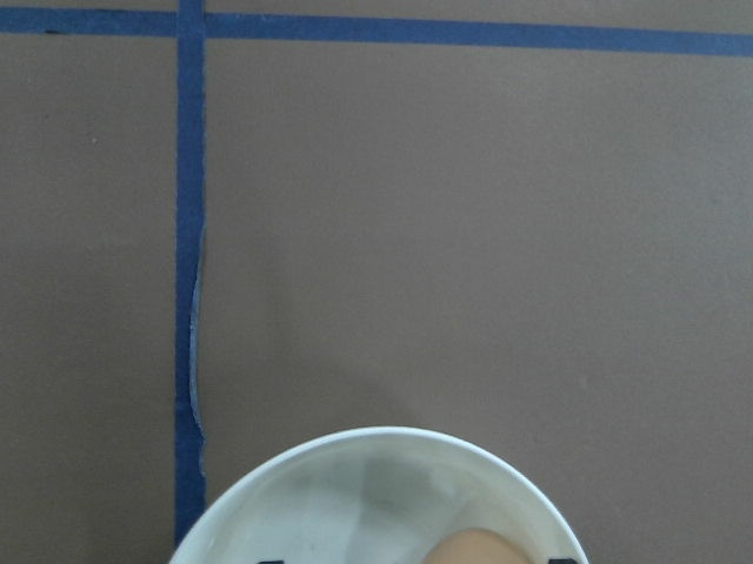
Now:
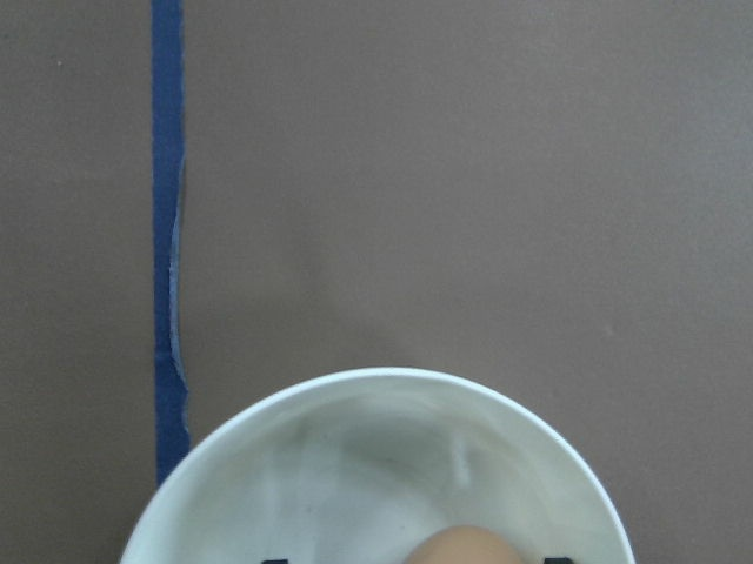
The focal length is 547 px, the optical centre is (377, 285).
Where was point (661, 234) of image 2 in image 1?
[631, 296]
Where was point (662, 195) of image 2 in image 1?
[632, 260]
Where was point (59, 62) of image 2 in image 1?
[93, 140]
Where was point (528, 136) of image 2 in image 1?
[512, 208]
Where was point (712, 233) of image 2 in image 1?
[677, 294]
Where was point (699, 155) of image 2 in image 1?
[665, 224]
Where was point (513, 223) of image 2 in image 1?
[498, 286]
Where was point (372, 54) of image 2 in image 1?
[373, 134]
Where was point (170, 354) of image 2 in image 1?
[188, 404]
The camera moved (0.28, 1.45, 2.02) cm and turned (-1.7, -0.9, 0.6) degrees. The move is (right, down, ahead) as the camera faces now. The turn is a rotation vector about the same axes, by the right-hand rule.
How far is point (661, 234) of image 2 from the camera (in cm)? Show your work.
In image 1: (631, 296)
Lens distortion: small
Corrected for the turn = (631, 296) rotated by (1.7, 0.9, -0.6) degrees = (642, 277)
Disparity in y = 277 - 234 = 43 px
Pixels from centre = 277 - 285 = -8 px
Depth = (focal length × move down - pixels from centre × move ahead) / disparity = (547 × 1.45 - (-8) × 2.02) / 43 = (793.15 - (-16.16)) / 43 = 809.31 / 43 = 18.8 cm
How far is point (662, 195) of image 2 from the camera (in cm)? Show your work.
In image 1: (632, 260)
Lens distortion: small
Corrected for the turn = (632, 260) rotated by (1.7, 0.9, -0.6) degrees = (643, 241)
Disparity in y = 241 - 195 = 46 px
Pixels from centre = 241 - 285 = -44 px
Depth = (focal length × move down - pixels from centre × move ahead) / disparity = (547 × 1.45 - (-44) × 2.02) / 46 = (793.15 - (-88.88)) / 46 = 882.03 / 46 = 19.2 cm
